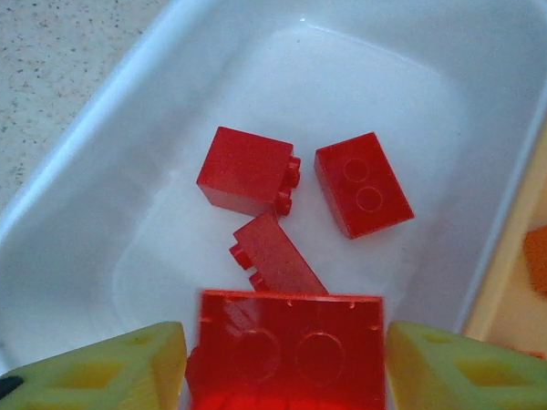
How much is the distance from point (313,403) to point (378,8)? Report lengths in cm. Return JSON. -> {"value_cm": 20.4}
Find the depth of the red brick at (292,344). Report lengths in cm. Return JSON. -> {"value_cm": 9.0}
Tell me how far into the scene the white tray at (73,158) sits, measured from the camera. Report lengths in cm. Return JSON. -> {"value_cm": 14.7}
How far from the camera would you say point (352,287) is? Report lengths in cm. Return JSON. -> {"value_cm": 17.7}
